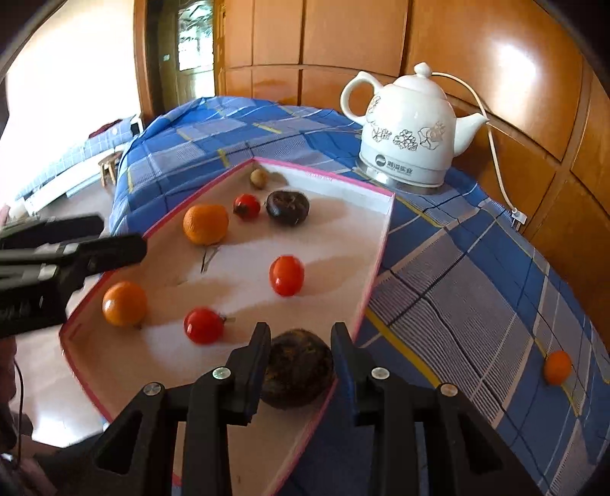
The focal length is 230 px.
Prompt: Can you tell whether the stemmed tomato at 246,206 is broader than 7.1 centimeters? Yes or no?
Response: no

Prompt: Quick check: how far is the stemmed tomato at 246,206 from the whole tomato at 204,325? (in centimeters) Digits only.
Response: 12.9

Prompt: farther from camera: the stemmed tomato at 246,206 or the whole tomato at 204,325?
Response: stemmed tomato

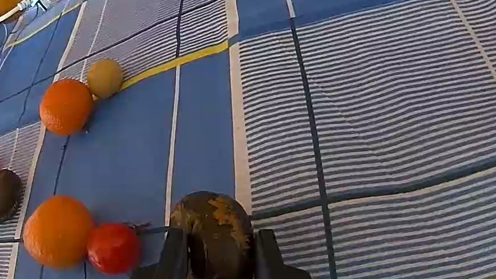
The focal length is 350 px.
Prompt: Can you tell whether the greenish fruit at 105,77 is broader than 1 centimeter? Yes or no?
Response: yes

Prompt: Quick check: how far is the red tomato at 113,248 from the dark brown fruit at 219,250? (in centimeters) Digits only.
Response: 6.0

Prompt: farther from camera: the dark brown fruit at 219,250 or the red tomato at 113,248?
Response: red tomato

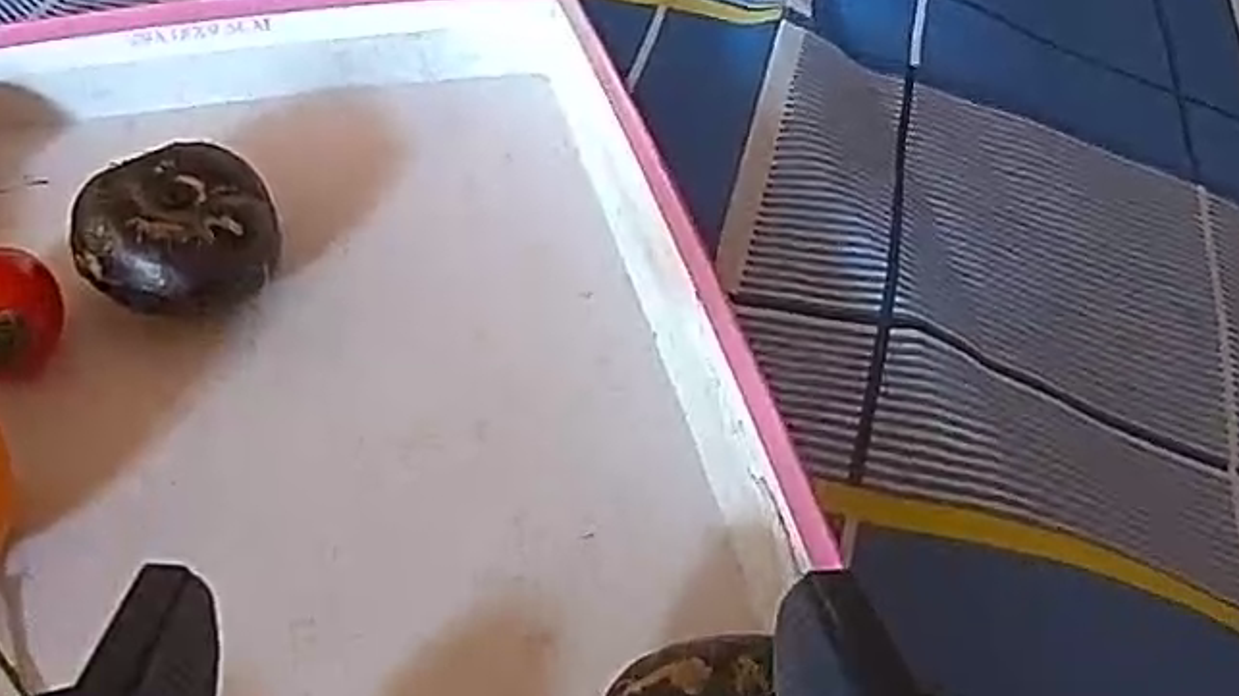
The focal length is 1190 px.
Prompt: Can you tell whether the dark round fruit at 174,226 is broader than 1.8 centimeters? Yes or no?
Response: yes

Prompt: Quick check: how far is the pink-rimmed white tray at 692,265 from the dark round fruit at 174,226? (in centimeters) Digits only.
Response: 10.1

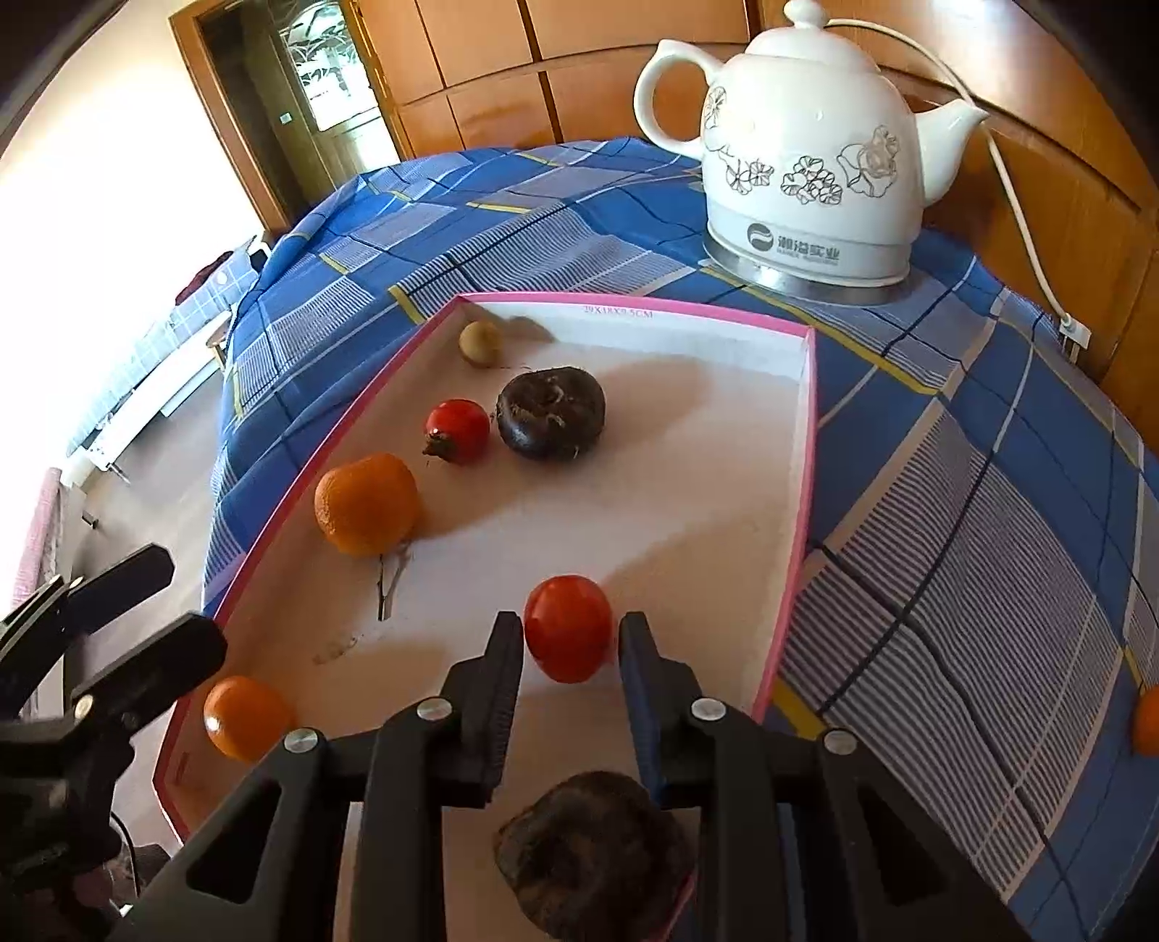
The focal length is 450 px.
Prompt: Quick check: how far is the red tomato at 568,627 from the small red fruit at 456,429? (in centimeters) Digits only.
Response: 9.6

